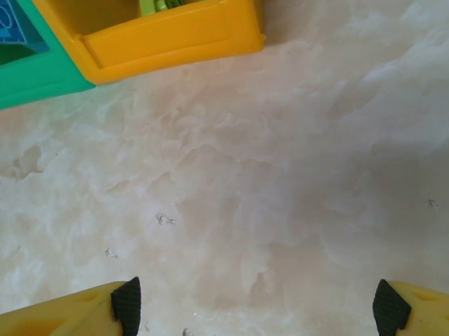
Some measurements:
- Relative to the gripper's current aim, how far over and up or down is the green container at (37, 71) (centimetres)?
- left by 14.7 cm, up by 4.7 cm
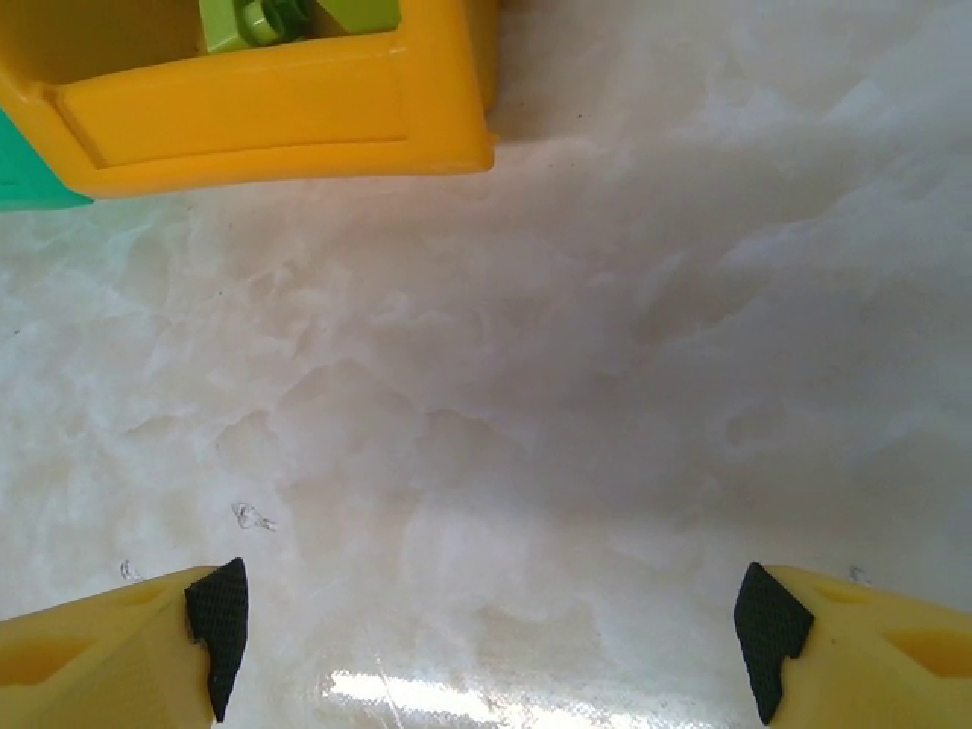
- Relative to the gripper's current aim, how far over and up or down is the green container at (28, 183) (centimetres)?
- left by 12.8 cm, up by 4.8 cm
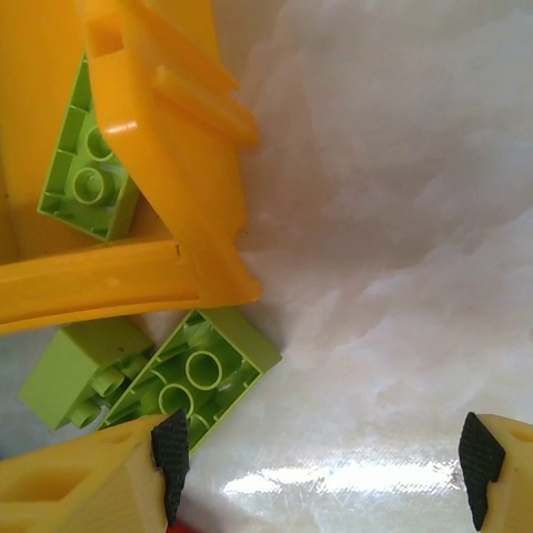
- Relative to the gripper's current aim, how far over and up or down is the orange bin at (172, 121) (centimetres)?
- left by 3.3 cm, up by 6.0 cm
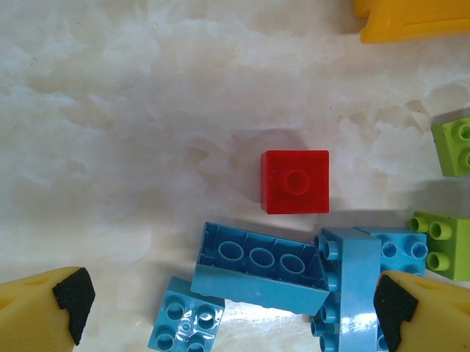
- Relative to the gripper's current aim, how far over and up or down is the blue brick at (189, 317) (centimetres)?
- left by 2.1 cm, down by 5.5 cm
